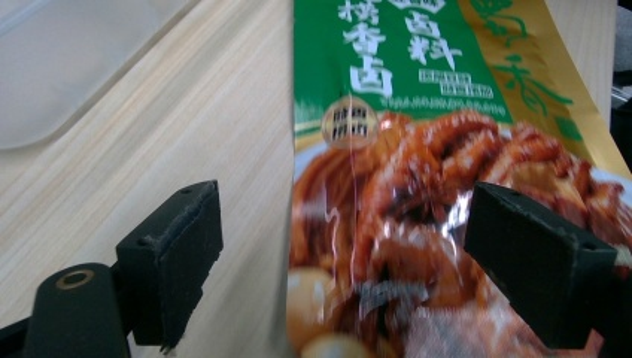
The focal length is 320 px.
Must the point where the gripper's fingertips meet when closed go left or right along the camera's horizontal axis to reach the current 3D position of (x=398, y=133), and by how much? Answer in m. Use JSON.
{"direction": "right", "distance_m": 0.026}

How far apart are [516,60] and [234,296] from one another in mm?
189

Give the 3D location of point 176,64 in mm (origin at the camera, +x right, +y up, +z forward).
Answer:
(-69, 56, 159)

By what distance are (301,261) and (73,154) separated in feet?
0.341

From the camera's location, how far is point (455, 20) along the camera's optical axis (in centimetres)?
19.1

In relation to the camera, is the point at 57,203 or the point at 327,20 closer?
the point at 57,203

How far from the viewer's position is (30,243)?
11.6 centimetres

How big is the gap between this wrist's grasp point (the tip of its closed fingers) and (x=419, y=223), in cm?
3.2

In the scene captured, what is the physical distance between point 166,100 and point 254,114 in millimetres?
41

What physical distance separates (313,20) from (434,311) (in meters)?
0.154

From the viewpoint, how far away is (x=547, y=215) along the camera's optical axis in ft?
0.234

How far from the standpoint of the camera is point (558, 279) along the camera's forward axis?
2.54 inches

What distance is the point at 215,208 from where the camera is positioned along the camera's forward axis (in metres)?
0.087

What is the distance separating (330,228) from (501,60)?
13.9cm

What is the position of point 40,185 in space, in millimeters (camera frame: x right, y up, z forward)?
(-108, -2, 125)

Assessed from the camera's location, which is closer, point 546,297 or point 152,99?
point 546,297

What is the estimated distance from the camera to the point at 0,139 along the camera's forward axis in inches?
4.98

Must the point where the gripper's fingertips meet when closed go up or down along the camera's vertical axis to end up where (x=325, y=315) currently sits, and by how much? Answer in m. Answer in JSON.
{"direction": "down", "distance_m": 0.040}

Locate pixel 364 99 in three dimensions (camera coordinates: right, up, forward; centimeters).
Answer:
(2.2, 3.6, 14.7)

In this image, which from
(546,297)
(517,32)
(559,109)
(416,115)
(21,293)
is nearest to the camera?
(546,297)

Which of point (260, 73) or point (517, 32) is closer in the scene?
point (260, 73)

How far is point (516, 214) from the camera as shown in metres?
0.075

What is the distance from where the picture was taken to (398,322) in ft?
0.366

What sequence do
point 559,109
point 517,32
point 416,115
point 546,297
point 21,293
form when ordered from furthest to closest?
point 517,32, point 559,109, point 416,115, point 21,293, point 546,297

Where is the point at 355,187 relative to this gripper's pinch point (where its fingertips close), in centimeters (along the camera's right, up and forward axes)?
(0.6, 0.4, 1.5)

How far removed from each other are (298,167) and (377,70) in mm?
63

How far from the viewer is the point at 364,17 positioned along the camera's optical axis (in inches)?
7.09
